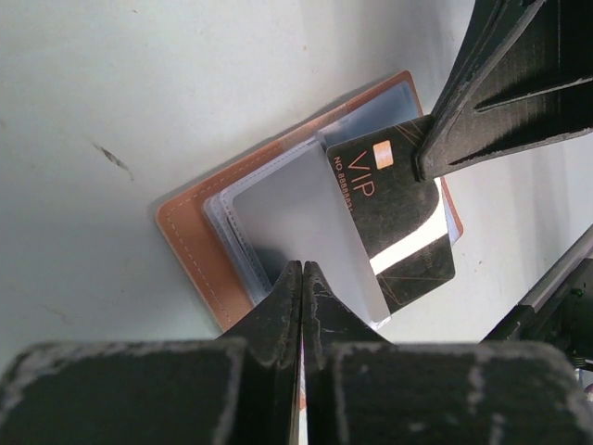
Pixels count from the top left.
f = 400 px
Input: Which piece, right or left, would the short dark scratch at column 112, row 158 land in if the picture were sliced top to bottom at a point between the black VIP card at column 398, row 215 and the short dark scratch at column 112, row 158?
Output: Left
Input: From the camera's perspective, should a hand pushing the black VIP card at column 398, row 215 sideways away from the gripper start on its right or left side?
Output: Left
